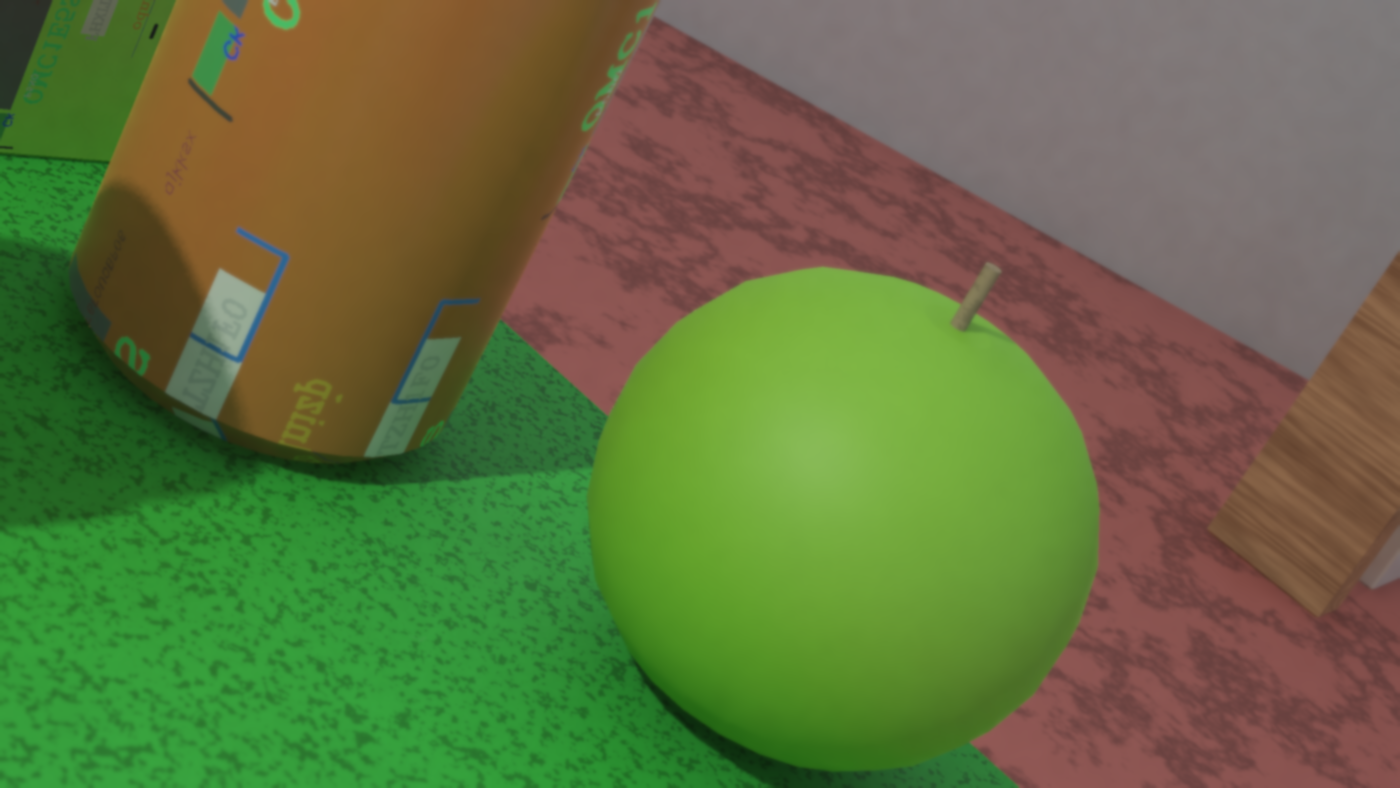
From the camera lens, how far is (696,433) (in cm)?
30.8

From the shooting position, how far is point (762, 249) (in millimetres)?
2770

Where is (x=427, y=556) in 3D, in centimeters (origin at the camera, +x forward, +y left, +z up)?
(34.1, 4.1, -2.4)

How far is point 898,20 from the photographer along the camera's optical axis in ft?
10.875

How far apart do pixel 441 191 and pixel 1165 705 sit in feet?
6.569

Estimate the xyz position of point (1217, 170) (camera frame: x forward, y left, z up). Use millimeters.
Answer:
(3305, -751, 325)

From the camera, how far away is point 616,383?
2.260 m

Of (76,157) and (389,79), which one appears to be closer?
(389,79)

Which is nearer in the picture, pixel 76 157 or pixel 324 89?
pixel 324 89

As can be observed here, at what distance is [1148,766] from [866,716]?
186.5 cm

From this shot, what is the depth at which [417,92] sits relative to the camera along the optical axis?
31.1 centimetres

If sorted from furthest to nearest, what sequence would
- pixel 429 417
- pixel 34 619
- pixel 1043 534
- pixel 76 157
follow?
1. pixel 76 157
2. pixel 429 417
3. pixel 1043 534
4. pixel 34 619

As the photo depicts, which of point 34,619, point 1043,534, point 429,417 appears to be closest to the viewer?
point 34,619

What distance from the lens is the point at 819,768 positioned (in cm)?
32.8

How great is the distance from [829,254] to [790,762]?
2556mm

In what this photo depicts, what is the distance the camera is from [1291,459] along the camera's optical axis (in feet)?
8.555

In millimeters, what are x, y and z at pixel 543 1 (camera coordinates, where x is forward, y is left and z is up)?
(309, 21, 53)

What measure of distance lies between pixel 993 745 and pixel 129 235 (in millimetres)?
1737

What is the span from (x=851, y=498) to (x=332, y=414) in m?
0.084

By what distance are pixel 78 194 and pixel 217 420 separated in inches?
2.86

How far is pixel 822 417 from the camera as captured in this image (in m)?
0.303

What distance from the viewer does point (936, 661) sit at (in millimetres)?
305

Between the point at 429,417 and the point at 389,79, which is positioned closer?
the point at 389,79
